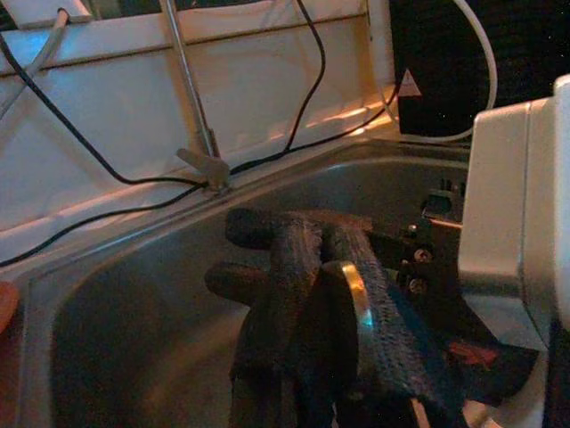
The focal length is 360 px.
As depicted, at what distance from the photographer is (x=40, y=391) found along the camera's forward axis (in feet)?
0.744

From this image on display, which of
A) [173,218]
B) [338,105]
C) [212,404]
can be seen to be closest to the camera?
[212,404]

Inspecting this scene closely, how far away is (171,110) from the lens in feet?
1.562

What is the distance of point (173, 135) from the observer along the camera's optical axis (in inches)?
19.10

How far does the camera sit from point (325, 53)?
606mm

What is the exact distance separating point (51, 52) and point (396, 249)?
41.0 centimetres

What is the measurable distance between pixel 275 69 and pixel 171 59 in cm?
16.4

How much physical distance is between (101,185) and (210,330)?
0.774 ft

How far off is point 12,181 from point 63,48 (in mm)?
160

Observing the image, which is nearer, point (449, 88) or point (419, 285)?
point (419, 285)

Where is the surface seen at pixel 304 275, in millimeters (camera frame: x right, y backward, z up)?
(3, -73, -13)

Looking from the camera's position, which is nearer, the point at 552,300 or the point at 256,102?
the point at 552,300

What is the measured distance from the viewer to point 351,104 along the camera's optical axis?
0.670 m

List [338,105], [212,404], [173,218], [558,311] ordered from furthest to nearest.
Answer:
[338,105] > [173,218] > [212,404] > [558,311]

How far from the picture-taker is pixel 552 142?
74 millimetres

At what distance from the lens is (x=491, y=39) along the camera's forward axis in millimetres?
411

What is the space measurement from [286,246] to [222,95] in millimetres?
487

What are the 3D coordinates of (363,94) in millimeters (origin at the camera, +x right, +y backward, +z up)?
(147, -680, 228)

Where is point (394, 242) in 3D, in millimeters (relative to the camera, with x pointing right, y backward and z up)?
(40, -135, -10)

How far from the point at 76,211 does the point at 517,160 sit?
0.484 metres

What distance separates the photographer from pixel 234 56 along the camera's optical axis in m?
0.518

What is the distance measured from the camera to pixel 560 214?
0.227 feet

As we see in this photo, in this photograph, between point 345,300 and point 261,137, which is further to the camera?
point 261,137
